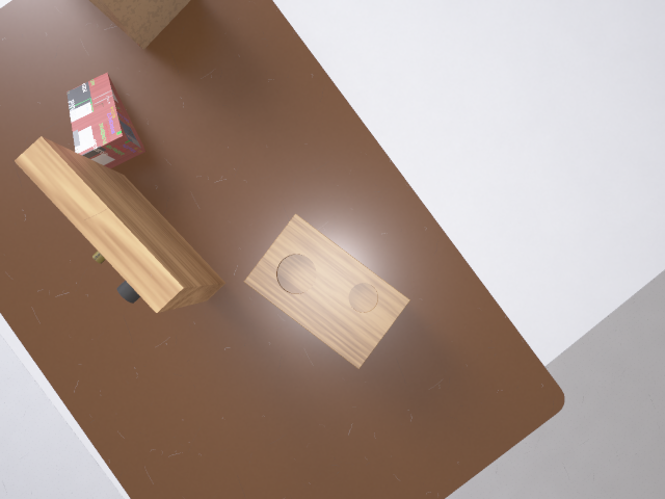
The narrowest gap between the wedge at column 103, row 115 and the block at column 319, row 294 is 15 cm.
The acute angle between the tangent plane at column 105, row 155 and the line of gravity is 0°.
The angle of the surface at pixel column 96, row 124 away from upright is 58°.
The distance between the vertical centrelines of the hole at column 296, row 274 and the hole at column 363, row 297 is 6 cm.
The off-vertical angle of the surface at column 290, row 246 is 90°.
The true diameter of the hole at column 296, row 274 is 3 cm.
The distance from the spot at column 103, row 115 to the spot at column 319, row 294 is 25 cm.
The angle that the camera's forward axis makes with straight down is 3°.
